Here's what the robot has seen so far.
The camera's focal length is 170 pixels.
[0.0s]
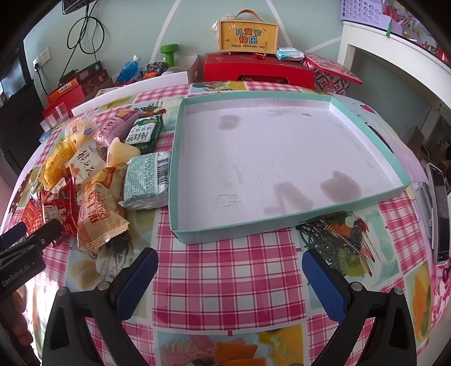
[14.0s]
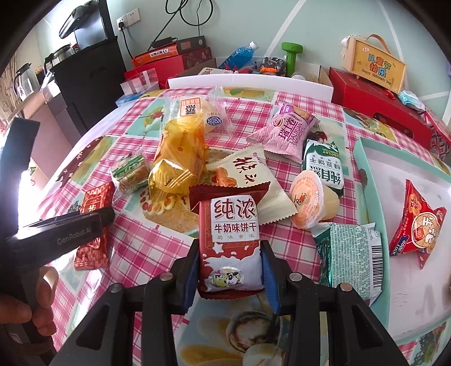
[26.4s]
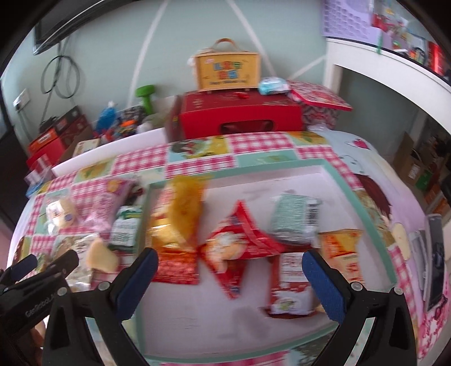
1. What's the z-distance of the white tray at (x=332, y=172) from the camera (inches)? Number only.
9.6
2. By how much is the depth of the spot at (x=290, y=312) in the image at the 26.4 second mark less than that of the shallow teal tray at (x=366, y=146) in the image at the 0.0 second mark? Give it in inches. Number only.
3.3
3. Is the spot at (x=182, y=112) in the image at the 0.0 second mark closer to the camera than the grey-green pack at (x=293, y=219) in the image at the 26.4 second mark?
no
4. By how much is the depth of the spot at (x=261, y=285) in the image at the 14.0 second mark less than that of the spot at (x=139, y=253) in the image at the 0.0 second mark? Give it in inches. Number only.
1.6
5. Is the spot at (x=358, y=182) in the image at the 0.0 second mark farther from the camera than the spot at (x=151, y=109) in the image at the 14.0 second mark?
no
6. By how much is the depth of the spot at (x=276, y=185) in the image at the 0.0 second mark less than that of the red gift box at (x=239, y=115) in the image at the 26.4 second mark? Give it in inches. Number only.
9.1
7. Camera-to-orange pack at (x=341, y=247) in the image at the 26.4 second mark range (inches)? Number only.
5.9
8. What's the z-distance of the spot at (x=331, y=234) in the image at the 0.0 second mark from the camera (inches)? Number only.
5.6
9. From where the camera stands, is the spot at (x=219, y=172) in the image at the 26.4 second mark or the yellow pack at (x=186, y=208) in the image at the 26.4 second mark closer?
yellow pack at (x=186, y=208) in the image at the 26.4 second mark
